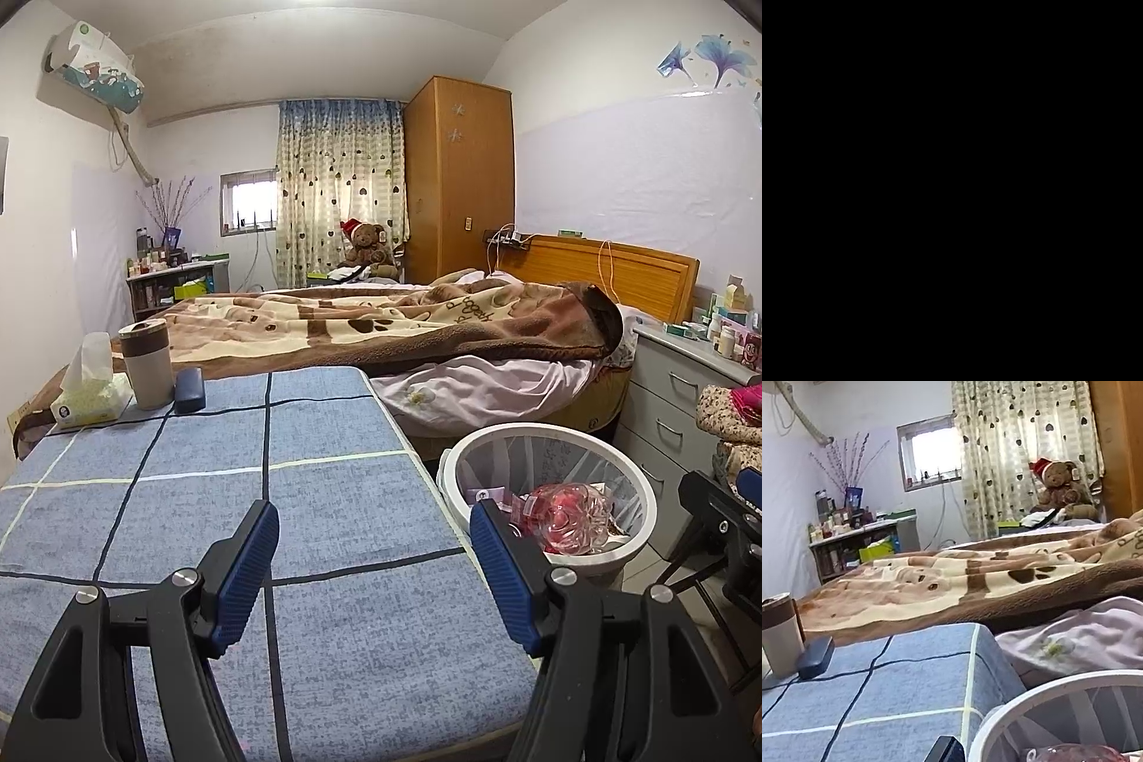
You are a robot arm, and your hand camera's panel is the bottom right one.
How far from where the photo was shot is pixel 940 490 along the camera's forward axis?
9.926 ft

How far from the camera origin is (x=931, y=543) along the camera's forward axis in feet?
10.097

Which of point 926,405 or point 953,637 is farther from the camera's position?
point 926,405

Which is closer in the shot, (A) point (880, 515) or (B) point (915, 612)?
(B) point (915, 612)

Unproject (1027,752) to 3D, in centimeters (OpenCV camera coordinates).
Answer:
(6.8, 17.5, 35.0)

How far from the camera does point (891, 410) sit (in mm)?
2950

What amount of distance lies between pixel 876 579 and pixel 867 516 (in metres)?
1.495

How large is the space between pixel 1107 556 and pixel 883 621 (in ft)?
2.198

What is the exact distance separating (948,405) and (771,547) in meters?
1.607

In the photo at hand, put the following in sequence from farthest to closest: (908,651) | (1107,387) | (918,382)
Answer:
(918,382)
(1107,387)
(908,651)

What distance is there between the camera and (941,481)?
9.877 ft

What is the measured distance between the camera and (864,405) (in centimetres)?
297.5

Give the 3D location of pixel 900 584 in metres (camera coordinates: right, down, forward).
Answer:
(-0.183, 0.043, 1.404)

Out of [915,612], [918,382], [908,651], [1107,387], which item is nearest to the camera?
[908,651]

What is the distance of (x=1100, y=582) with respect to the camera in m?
0.777

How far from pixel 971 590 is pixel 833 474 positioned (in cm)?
233.7

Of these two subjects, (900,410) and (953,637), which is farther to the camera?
(900,410)

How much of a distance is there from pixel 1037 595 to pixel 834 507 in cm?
263.1

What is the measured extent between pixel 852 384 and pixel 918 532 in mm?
1408

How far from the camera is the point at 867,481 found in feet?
10.082

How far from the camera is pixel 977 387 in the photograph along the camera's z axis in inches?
108.64

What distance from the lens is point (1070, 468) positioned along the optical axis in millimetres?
2702

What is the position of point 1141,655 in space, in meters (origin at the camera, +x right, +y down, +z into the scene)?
(0.351, 0.152, 0.662)
